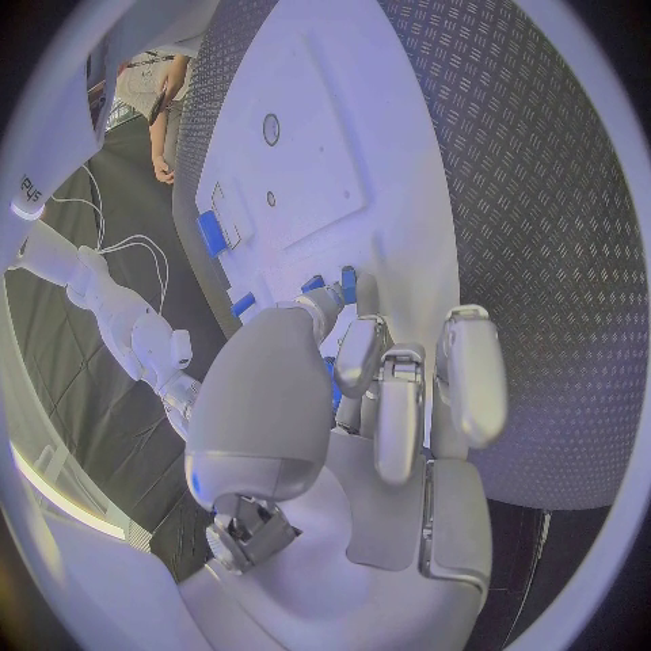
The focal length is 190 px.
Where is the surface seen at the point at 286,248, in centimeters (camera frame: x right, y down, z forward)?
(-4.2, -6.5, 17.9)

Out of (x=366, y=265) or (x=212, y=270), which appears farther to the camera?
(x=212, y=270)

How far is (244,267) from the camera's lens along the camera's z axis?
259 millimetres

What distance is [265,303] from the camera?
253 mm

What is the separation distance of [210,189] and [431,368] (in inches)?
13.45

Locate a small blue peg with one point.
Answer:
(347,284)

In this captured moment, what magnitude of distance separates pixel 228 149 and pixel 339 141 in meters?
0.155

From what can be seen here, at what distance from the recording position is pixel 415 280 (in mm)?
114

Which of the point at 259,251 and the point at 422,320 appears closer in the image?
the point at 422,320

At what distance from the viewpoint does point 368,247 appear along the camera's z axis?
117 millimetres

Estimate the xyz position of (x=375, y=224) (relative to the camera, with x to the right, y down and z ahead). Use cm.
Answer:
(3.1, -5.5, 11.3)

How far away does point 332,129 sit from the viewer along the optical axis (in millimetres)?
89

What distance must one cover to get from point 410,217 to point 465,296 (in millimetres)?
56

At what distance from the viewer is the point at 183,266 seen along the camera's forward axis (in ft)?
2.753

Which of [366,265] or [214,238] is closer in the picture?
[366,265]

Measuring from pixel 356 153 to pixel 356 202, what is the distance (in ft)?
0.083

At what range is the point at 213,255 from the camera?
24.9cm

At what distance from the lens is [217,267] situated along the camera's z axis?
36.8 cm
